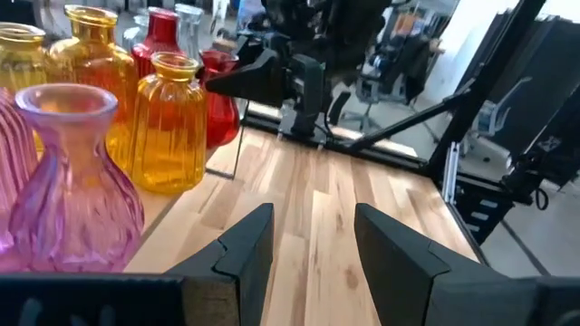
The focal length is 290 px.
What's the straight distance from the yellow vase at pixel (168, 141) over to the red vase at pixel (220, 62)?

Around 12.4 cm

Hey, how wide's the yellow vase at pixel (168, 141)?

Around 5.3 cm

What's the camera depth reading for the yellow vase at pixel (168, 141)?

Around 23.4 cm

Whats the length of the yellow vase at pixel (168, 141)

Around 11.5 cm

